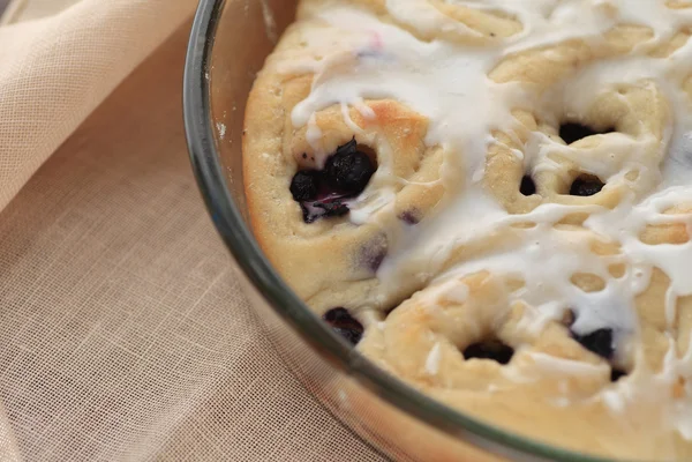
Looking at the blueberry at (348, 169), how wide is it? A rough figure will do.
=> 12 mm
